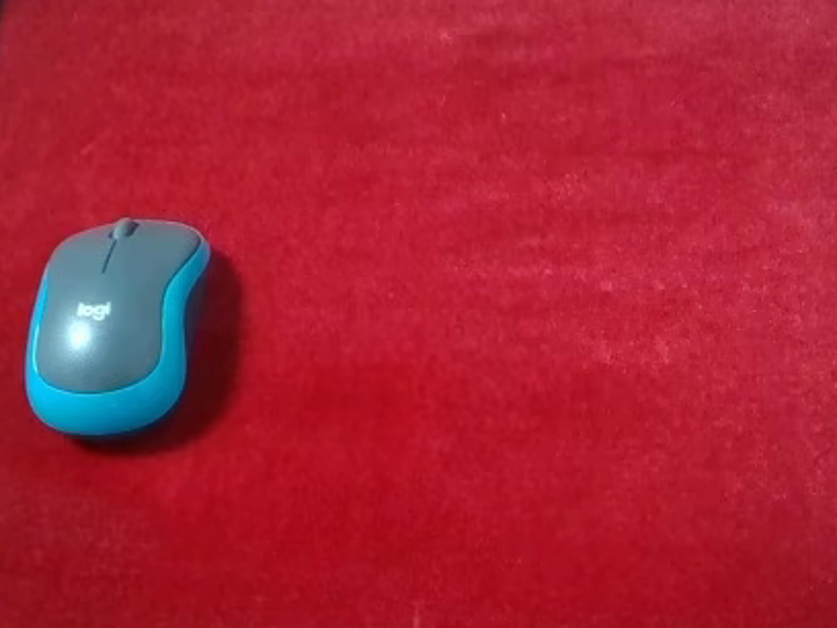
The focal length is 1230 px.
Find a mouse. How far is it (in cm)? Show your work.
Position in the image: (117, 288)
Edges: (32, 311), (189, 341)
Span in the image = sqrt((189 - 32)^2 + (341 - 311)^2) = 160 px
True span ≈ 5.6 cm
Distance = focal length * true span / span in the image = 1230 * 5.6 / 160 = 43.0 cm
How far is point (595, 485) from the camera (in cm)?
40.0
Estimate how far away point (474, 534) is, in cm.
39.4
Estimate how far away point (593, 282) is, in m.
0.452
